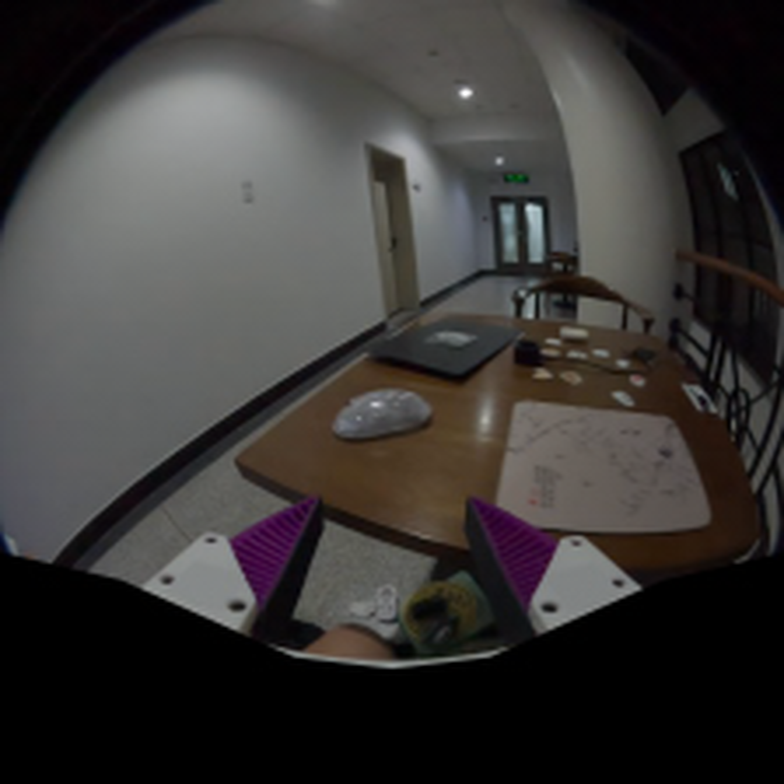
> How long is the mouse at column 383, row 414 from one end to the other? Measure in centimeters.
11.6 cm
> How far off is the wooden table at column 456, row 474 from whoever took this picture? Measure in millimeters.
282 mm
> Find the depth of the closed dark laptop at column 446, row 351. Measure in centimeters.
54.3 cm
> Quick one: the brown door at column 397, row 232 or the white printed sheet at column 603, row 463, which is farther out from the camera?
the brown door
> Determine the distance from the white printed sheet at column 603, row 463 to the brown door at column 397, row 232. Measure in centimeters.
389.1 cm
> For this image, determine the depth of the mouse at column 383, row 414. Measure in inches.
14.3 in
